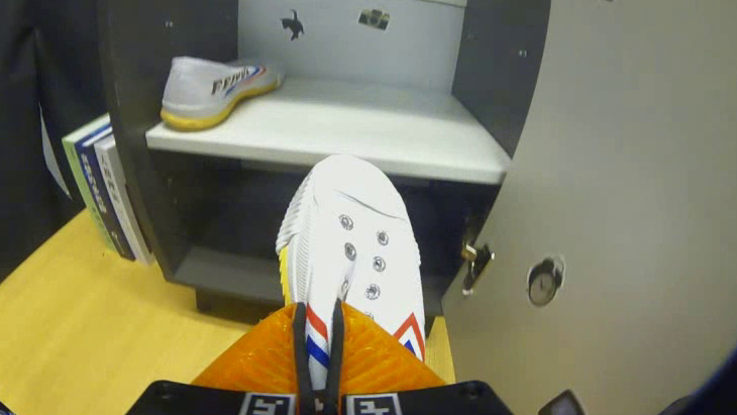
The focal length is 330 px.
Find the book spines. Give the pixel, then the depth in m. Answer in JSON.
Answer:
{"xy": [112, 185], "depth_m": 0.353}

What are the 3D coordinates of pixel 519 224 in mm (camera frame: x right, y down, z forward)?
(113, 17, 231)

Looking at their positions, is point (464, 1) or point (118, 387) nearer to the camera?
point (118, 387)

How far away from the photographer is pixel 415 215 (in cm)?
48.3

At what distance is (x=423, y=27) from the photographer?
40.8 cm

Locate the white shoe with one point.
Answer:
(351, 253)

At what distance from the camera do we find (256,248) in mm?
390

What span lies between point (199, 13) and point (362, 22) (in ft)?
0.76

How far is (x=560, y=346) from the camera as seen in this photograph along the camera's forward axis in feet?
0.51

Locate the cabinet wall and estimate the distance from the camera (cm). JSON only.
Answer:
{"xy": [137, 31], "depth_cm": 19.1}

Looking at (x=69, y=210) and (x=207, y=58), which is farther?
(x=69, y=210)

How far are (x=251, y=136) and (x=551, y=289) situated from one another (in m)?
0.27

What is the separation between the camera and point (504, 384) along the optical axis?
201 millimetres

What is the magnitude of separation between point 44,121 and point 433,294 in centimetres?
95.8

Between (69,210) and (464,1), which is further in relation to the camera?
(69,210)

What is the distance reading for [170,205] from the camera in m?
0.32

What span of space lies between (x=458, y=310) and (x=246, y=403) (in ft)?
0.91

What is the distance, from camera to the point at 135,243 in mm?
422

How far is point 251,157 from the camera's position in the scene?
267mm

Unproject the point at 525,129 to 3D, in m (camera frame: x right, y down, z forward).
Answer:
(0.122, -0.064, 0.227)
